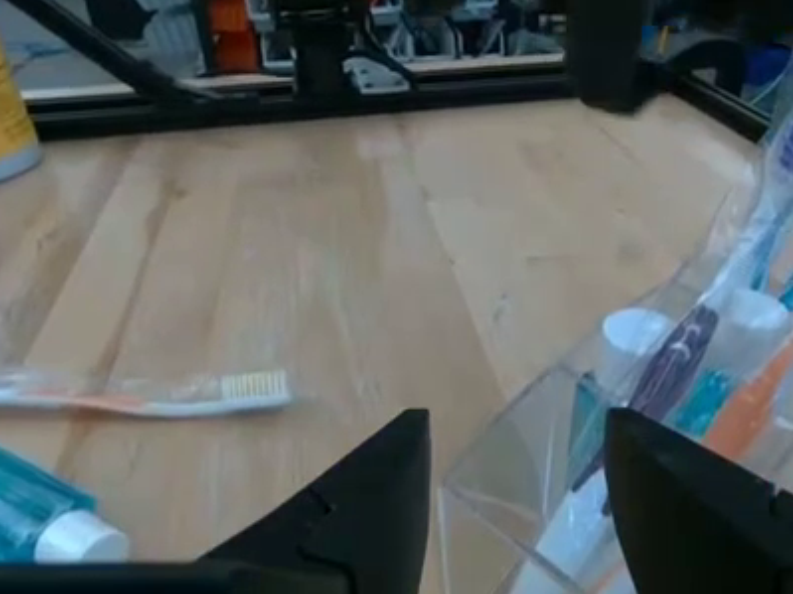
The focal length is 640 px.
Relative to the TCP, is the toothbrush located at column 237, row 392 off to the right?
no

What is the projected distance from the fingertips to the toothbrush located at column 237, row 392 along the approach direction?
16.9 cm

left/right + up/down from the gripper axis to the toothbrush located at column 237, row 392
left by 11.0 cm / down by 7.8 cm

